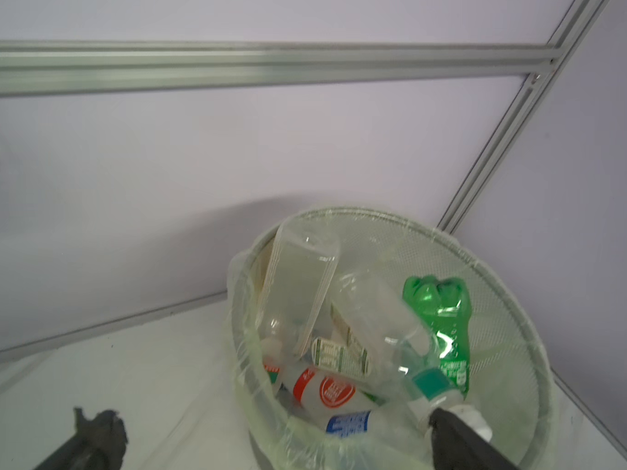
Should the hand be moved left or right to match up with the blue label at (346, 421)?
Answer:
Right.
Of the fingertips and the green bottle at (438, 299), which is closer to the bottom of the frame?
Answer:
The fingertips.
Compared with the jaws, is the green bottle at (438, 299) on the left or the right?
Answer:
Right.
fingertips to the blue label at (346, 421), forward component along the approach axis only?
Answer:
135 millimeters.
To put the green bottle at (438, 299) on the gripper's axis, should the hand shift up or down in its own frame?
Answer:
Down.
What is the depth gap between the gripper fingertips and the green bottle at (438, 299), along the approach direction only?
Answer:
179 millimeters.
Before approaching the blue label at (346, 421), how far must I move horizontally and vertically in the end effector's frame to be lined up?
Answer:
Right by 64 millimeters, then down by 182 millimeters.
